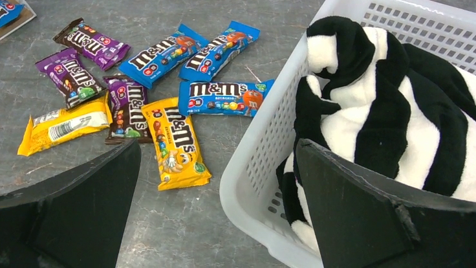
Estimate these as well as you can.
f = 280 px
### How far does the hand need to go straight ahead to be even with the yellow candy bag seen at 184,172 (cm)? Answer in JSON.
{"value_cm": 7.4}

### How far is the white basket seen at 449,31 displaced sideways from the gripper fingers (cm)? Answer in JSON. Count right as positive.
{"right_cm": 28.6}

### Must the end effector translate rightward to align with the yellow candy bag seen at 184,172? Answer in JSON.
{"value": false}

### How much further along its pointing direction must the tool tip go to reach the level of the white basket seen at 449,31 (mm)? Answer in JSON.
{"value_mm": 215}

